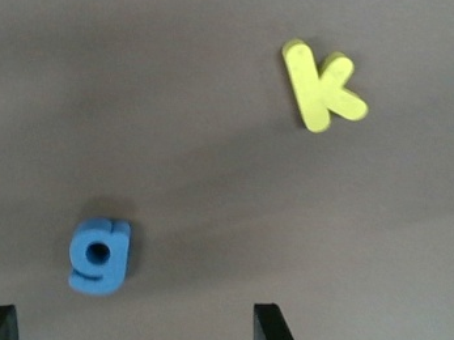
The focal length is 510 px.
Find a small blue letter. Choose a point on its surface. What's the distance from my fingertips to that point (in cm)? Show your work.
Where the fingertips would meet: at (135, 320), depth ~ 16.4 cm
Small blue letter: at (101, 245), depth ~ 20.9 cm
Forward = object depth - fingertip depth = 20.9 - 16.4 = 4.5 cm
Right of the fingertips ~ -1.7 cm
Down from the fingertips ~ -1.5 cm
Total distance = sqrt(forward**2 + right**2 + down**2) = sqrt(4.5**2 + (-1.7)**2 + (-1.5)**2) = 5.0 cm
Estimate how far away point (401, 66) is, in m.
0.178
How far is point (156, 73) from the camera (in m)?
0.180
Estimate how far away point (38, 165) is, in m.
0.196
